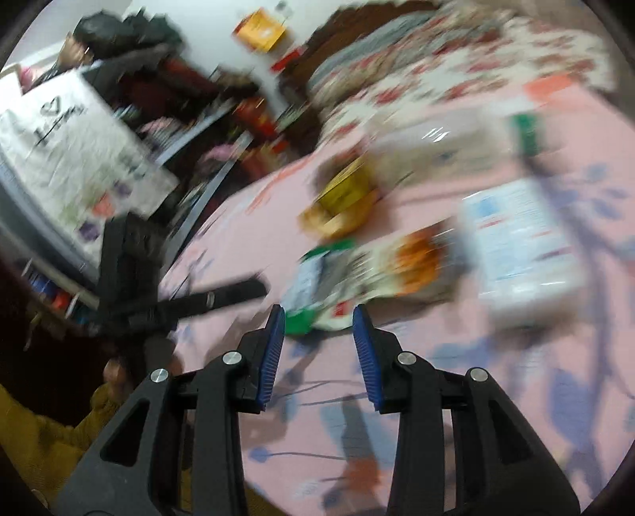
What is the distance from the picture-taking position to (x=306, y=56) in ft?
5.499

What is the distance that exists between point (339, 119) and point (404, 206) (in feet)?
2.734

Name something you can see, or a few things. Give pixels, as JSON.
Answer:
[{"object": "white box", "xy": [520, 246]}, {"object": "black tripod-like stand", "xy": [132, 278]}]

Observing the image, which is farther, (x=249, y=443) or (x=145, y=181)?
(x=145, y=181)

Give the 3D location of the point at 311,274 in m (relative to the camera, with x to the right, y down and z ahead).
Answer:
(-0.006, 0.018, 0.223)

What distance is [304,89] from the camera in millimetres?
1914

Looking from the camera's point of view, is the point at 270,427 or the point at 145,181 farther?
the point at 145,181

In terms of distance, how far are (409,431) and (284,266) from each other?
0.246 meters

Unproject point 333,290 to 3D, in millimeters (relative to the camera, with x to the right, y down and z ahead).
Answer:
(13, 30, 201)

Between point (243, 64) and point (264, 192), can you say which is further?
point (243, 64)

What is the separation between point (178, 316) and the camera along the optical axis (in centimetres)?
14.1

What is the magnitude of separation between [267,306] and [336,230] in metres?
0.110

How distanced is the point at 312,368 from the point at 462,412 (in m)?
0.131

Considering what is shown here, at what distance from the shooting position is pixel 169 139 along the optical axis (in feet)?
4.173

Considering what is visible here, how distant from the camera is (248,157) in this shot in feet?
5.372

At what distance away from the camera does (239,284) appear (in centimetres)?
16.4

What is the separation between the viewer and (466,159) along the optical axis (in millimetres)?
173

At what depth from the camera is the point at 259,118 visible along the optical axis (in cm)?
188.7
